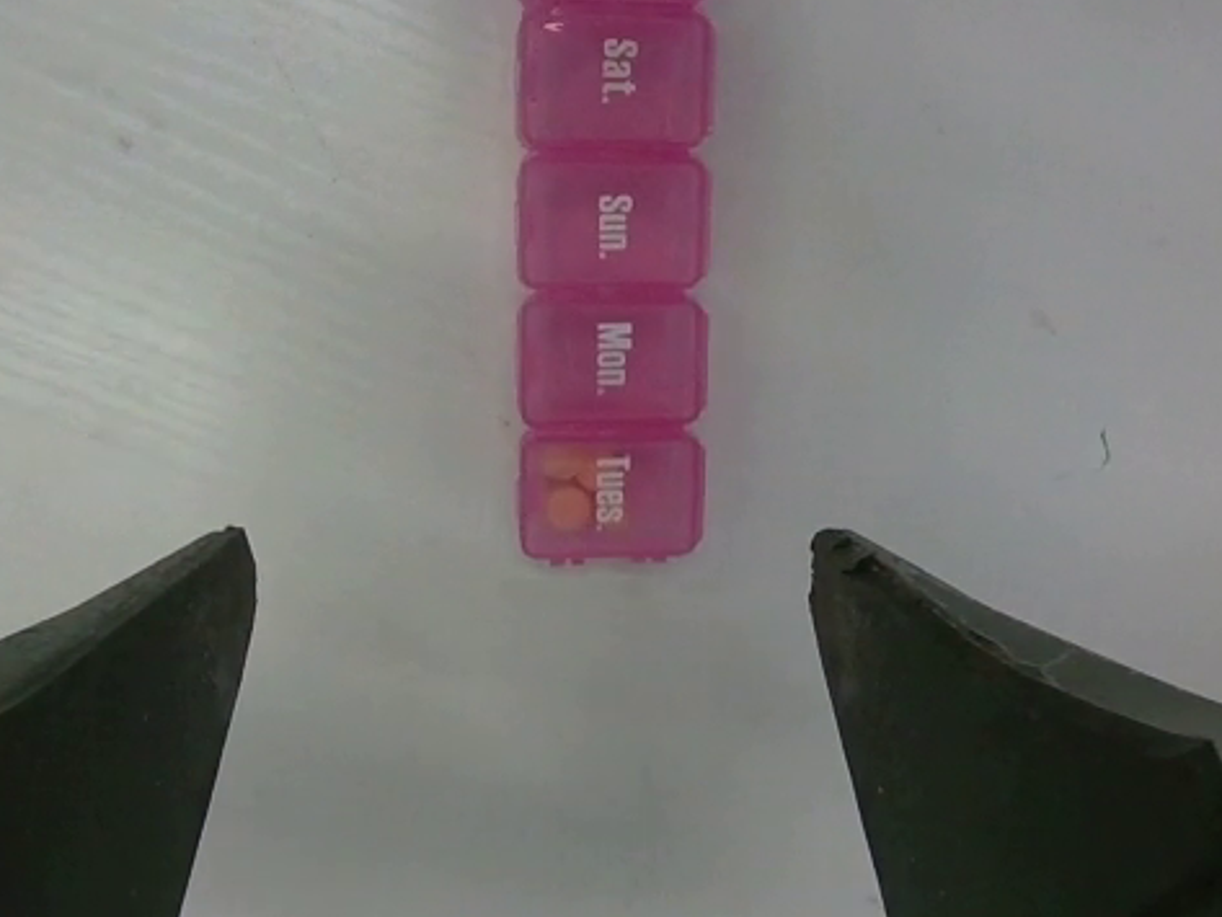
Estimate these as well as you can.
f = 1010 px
Query: Let me know the length of the magenta pill box at column 603, row 220.
Result: The object referred to as the magenta pill box at column 603, row 220 is roughly 0.039 m long.
Query: The magenta pill box at column 603, row 220 — how wide is it in reality?
Result: The real width of the magenta pill box at column 603, row 220 is roughly 0.025 m.
Query: Give the depth of the magenta pill box at column 603, row 220 relative to the camera.
Result: The depth at the magenta pill box at column 603, row 220 is 0.203 m.
